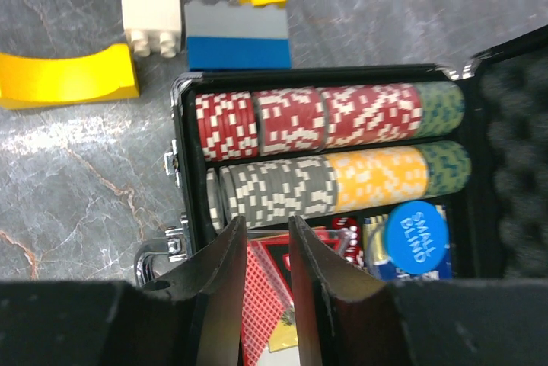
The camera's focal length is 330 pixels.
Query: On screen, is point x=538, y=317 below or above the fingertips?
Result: Below
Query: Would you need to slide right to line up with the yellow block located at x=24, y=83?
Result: No
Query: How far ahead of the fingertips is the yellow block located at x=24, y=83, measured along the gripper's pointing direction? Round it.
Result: Approximately 0.08 metres
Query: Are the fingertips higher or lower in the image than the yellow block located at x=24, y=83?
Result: Lower
